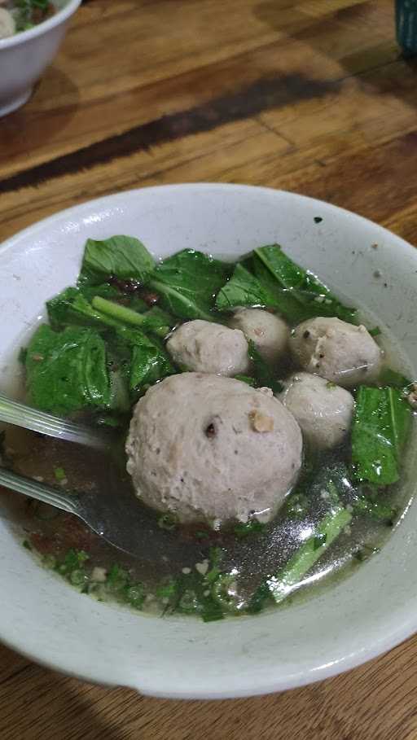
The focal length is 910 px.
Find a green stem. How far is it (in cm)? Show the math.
Position in the image: (301, 559)
Edges: (252, 612), (347, 510)
Apparent size = √((347 - 252)² + (612 - 510)²) = 139 px
Real size ≈ 5.1 cm
Distance = focal length · real size / apparent size = 910 · 5.1 / 139 = 33.4 cm
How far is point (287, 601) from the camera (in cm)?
31.8
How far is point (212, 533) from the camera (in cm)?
33.8
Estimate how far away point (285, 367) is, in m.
0.395
